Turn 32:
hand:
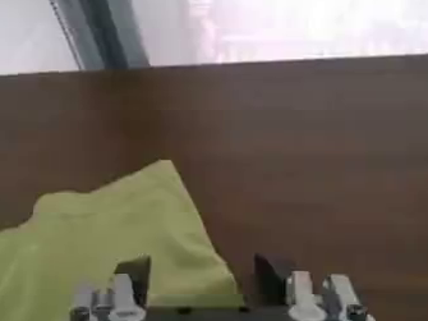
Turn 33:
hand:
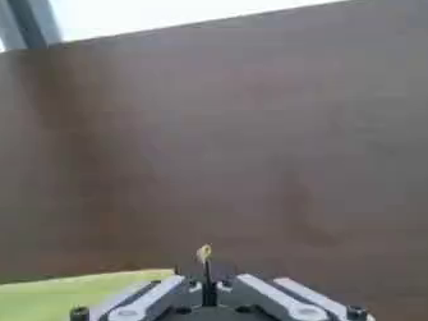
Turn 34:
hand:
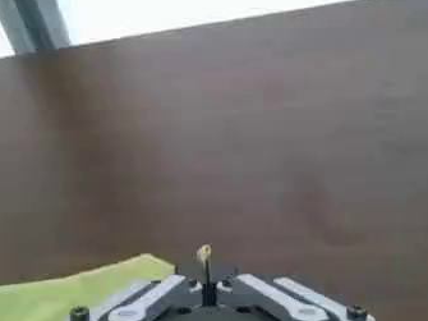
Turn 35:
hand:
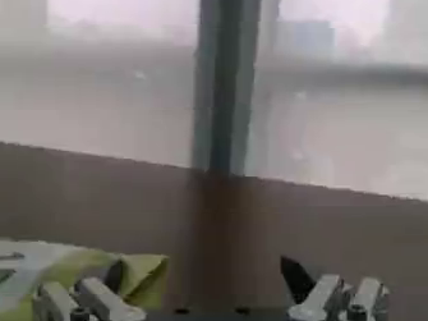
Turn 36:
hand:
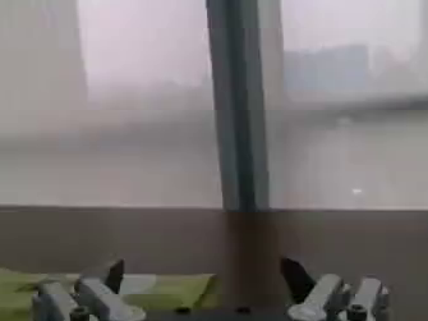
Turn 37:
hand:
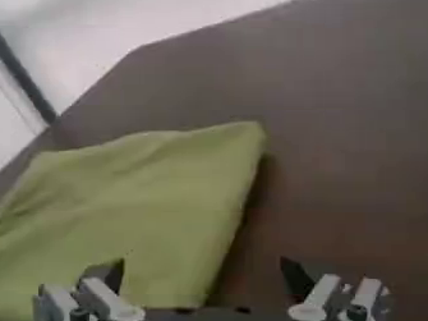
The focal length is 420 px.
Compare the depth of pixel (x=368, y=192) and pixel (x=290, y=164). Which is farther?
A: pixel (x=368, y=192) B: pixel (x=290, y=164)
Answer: B
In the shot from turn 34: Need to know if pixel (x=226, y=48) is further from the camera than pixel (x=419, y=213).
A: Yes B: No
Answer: A
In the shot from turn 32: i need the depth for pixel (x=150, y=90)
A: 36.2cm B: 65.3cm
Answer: A
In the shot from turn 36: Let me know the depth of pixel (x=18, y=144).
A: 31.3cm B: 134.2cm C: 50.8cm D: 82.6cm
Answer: D
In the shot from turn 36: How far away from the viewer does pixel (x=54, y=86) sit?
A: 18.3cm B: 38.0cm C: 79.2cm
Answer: C
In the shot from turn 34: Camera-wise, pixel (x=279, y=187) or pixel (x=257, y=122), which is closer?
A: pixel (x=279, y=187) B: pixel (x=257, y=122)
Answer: A
